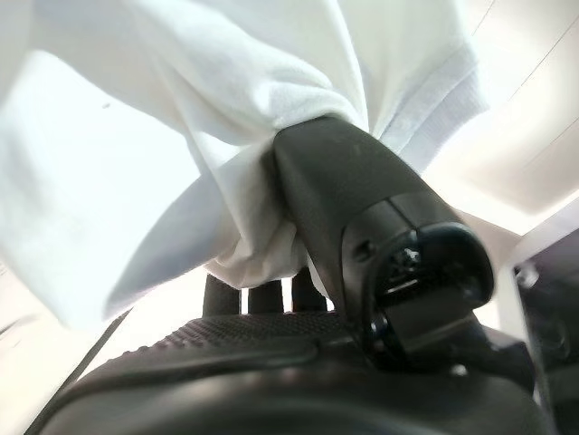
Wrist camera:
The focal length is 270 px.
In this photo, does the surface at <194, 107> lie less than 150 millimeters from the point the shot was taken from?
yes
